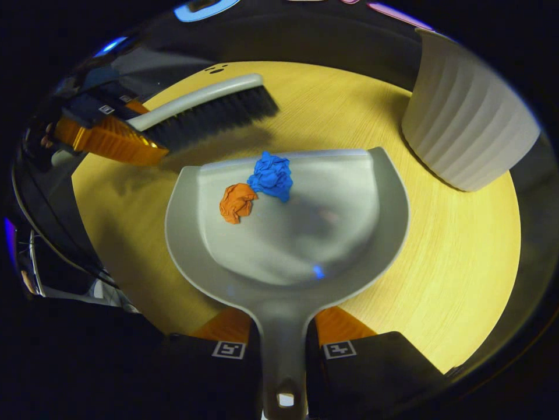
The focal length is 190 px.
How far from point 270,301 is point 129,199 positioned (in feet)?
0.913

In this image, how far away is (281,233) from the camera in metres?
0.156

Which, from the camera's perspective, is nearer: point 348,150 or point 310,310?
point 310,310

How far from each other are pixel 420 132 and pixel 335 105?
0.153 metres

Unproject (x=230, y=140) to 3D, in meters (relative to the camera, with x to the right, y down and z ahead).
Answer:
(-0.069, -0.111, 0.242)

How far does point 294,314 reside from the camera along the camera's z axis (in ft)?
0.325

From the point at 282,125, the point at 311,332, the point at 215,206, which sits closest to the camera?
the point at 311,332

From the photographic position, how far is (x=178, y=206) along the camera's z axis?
0.159 m

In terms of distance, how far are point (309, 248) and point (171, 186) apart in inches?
7.94

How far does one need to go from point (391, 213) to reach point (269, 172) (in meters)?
0.113

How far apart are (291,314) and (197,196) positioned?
0.155 metres

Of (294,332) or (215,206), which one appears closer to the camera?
(294,332)

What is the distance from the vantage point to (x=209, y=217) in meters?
0.175

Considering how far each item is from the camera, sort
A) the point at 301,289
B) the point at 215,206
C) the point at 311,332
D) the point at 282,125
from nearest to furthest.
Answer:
the point at 311,332 → the point at 301,289 → the point at 215,206 → the point at 282,125

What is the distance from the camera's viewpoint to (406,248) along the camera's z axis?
0.152m

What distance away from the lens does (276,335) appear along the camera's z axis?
8.3 centimetres

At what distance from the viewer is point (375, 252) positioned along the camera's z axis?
0.123 m

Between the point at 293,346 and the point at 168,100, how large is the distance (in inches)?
23.65

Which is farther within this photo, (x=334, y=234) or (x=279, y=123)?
(x=279, y=123)

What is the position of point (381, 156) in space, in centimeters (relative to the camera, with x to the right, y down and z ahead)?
(9.3, -5.6, 14.7)

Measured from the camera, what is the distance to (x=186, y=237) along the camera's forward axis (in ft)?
0.494

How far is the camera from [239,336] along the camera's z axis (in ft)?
0.246

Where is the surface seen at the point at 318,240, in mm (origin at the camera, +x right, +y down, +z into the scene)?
(32, 28, 148)
